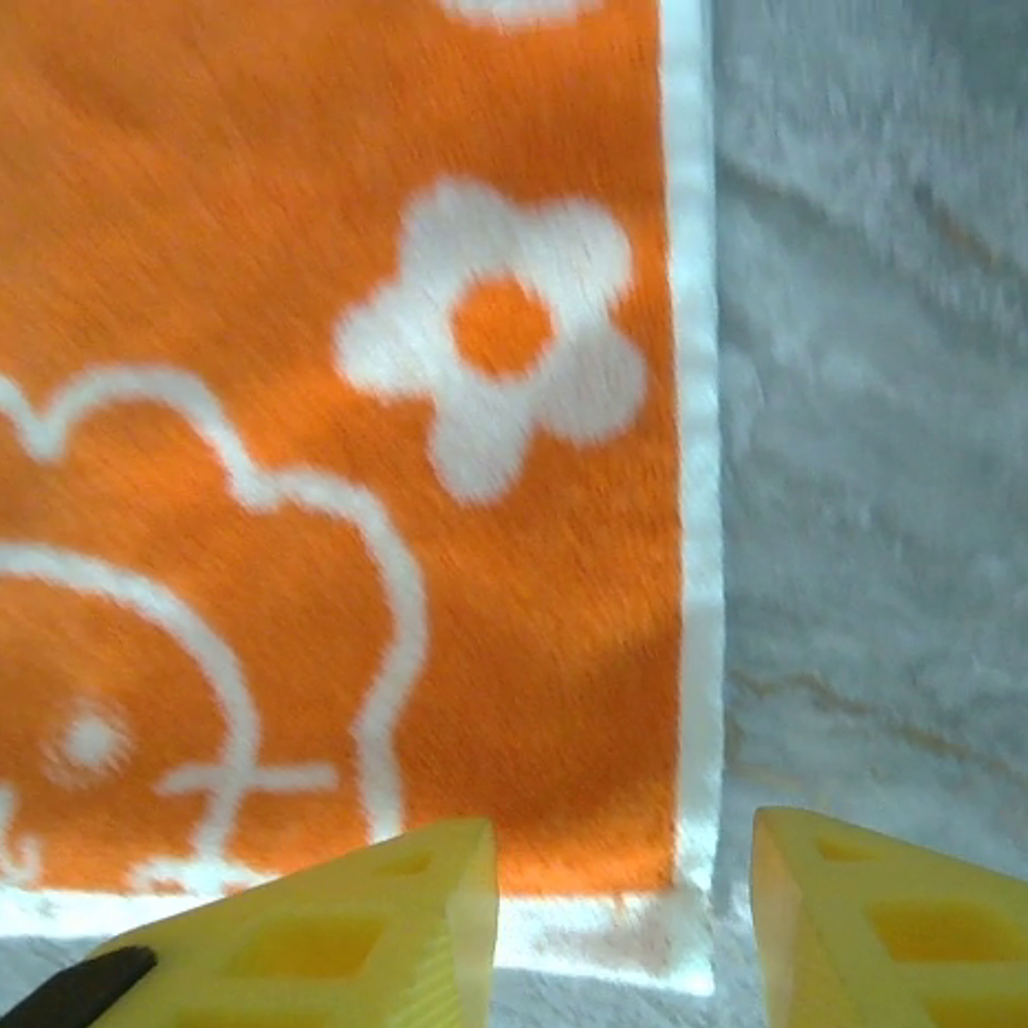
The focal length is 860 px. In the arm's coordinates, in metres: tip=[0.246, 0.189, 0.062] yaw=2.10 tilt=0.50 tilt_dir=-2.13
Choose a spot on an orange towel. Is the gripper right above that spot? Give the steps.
Orange towel: pixel (315, 522)
Spot straight below the gripper: (683, 762)
Error right in the picture ≈ -0.062 m
Error up in the picture ≈ 0.037 m
Picture right, in the arm's axes = (cos(yaw), sin(yaw)) = (cos(2.10), sin(2.10)) = (-0.505, 0.863)
Picture up, in the arm's axes = (-sin(yaw), cos(yaw)) = (-0.863, -0.505)
Move = error right * picture right + error up * picture up = -0.062 * (-0.505, 0.863) + 0.037 * (-0.863, -0.505) = (-0.001, -0.072) m
Goal = tip + move = (0.246, 0.189) + (-0.001, -0.072) = (0.245, 0.117) m
Length of the move = sqrt((-0.001)^2 + (-0.072)^2) = 0.072 m
Lined up (within 0.02 m)? 0.072 >= 0.02, so no
